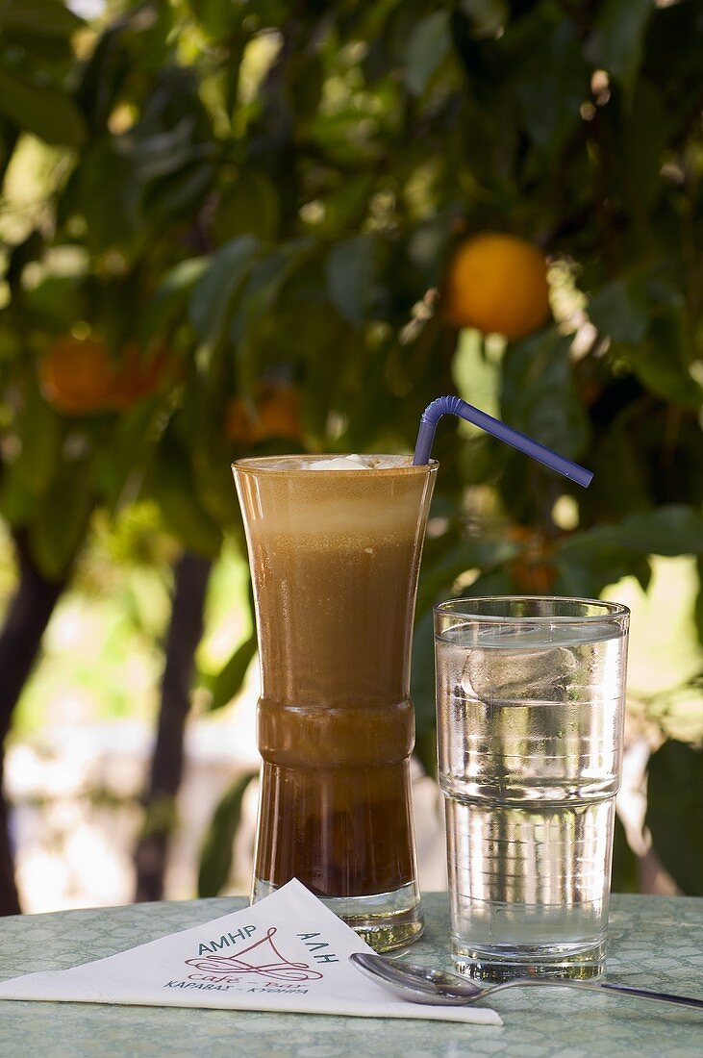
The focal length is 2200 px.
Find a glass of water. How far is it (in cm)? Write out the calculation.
Position in the image: (530, 776)
Endpoints: (530, 599), (530, 973)
Span in pixels = 973 − 599 = 374 px
Actual span ≈ 13.1 cm
Depth = focal length × actual span / span in pixels = 2200 × 13.1 / 374 = 77.1 cm
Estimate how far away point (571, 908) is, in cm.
77.2
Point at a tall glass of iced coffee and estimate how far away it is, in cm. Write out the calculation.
Position in the image: (338, 680)
Endpoints: (330, 456), (347, 921)
Span in pixels = √((347 − 330)² + (921 − 456)²) = 465 px
Actual span ≈ 17.3 cm
Depth = focal length × actual span / span in pixels = 2200 × 17.3 / 465 = 81.8 cm
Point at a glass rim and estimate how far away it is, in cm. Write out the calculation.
Position in the image: (376, 471)
Endpoints: (231, 465), (438, 465)
Span in pixels = 438 − 231 = 207 px
Actual span ≈ 7.7 cm
Depth = focal length × actual span / span in pixels = 2200 × 7.7 / 207 = 81.8 cm
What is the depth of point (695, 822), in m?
1.03
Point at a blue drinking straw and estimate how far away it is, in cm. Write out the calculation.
Position in the image: (497, 431)
Endpoints: (421, 415), (592, 473)
Span in pixels = √((592 − 421)² + (473 − 415)²) = 181 px
Actual span ≈ 6.7 cm
Depth = focal length × actual span / span in pixels = 2200 × 6.7 / 181 = 81.4 cm
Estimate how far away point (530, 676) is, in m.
0.77
